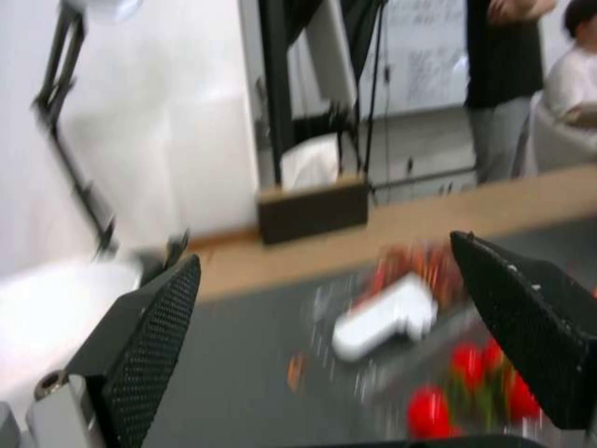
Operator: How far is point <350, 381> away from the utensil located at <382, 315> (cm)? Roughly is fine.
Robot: 7 centimeters
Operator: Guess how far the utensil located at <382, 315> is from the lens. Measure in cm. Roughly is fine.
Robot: 33 centimeters
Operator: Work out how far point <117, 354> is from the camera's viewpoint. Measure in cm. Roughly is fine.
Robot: 7 centimeters
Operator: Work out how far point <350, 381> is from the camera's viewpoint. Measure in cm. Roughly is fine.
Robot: 30 centimeters
